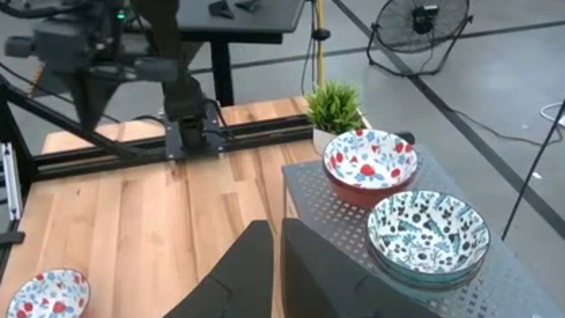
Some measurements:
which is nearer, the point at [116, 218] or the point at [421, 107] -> the point at [116, 218]
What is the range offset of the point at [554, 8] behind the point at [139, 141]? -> ~2.74 m
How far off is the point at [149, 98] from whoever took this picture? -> ~2.80 m
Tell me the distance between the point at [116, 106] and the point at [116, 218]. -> ~2.11 m
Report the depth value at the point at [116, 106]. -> ~2.73 m
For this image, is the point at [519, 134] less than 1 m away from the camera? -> nope
